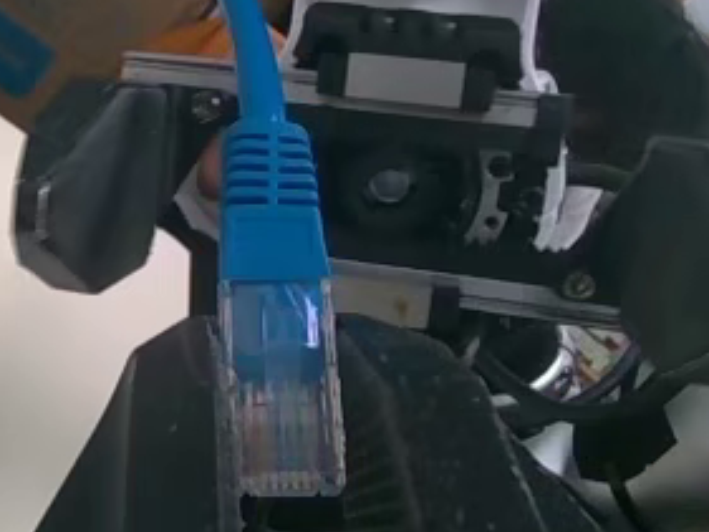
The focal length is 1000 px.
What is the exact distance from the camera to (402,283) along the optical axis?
0.17m

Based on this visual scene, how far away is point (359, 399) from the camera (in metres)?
0.09

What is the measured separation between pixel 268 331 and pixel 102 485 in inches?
1.21

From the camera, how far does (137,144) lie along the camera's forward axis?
14.5 cm

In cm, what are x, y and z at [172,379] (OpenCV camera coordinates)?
(-1.5, 0.9, 7.9)

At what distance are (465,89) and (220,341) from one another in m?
0.08

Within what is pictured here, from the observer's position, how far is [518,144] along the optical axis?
16.1cm

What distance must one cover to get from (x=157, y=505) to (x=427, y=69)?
0.11m

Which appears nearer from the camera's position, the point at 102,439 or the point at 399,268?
the point at 102,439

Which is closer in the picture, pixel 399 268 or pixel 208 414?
pixel 208 414

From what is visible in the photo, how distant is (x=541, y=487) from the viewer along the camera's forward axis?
0.07 meters

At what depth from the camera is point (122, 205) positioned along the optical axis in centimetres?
14.2

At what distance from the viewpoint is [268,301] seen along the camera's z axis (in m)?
0.10

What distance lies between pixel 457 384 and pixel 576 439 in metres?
0.27

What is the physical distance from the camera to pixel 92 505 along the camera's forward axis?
0.219 feet

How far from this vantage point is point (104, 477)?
69 mm

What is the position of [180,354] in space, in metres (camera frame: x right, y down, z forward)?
(-0.015, 0.008, 0.084)

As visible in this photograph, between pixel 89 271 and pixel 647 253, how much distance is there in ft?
0.26

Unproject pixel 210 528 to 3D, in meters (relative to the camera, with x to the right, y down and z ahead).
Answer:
(-0.009, 0.017, 0.063)

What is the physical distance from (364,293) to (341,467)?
3.16 inches
